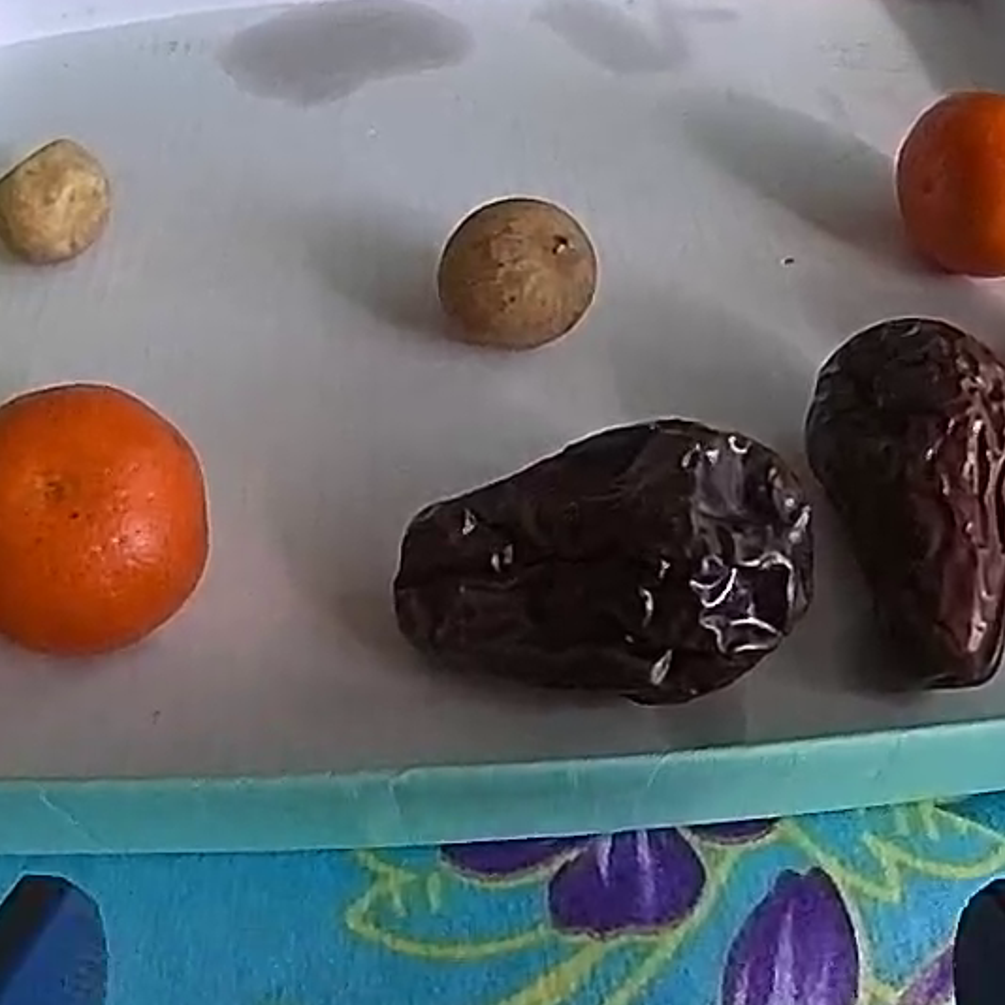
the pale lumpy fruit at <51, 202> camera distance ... 7.8 inches
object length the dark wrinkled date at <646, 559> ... 2.1 inches
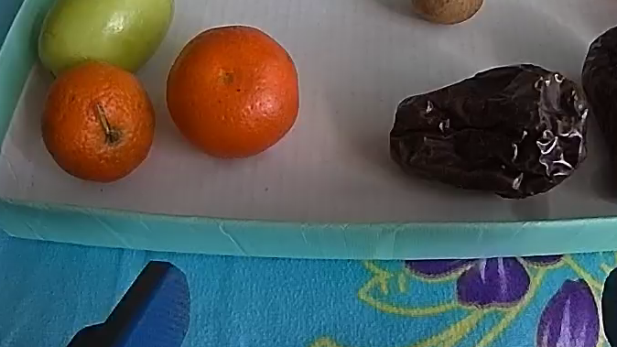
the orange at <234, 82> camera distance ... 5.8 inches
